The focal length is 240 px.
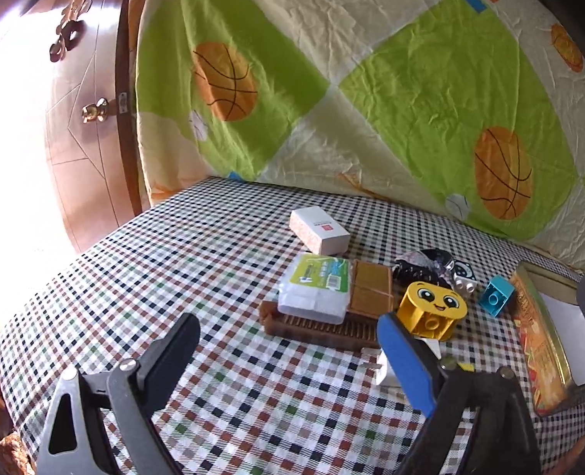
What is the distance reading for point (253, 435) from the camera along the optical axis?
0.105m

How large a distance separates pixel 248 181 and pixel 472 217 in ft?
1.453

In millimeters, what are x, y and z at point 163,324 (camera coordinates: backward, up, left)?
(-171, -74, 112)

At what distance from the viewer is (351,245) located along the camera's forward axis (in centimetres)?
29.4

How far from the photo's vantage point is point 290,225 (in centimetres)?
31.6

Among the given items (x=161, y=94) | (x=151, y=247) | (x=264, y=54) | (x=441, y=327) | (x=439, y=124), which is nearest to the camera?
(x=441, y=327)

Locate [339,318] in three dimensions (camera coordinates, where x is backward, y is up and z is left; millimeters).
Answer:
(-164, -59, -35)

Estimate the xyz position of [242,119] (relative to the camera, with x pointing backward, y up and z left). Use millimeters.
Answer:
(-376, 210, 86)

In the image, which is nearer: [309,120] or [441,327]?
[441,327]

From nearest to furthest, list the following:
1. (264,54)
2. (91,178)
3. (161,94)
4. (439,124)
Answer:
(439,124)
(264,54)
(161,94)
(91,178)

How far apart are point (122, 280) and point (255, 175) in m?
0.293

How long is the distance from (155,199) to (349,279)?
50.1 centimetres

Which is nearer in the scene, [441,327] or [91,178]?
[441,327]

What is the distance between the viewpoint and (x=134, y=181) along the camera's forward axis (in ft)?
1.669

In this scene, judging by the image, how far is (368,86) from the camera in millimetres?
296

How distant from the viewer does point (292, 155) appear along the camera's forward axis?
15.83 inches

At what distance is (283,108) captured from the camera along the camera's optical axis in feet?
1.173

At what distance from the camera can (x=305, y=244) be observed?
0.285 m

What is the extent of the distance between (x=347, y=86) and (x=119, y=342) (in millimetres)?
436

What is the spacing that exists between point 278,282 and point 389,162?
28.5 cm

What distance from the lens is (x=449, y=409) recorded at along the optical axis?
1.67 inches

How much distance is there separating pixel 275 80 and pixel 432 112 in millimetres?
257

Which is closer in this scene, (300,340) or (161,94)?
(300,340)
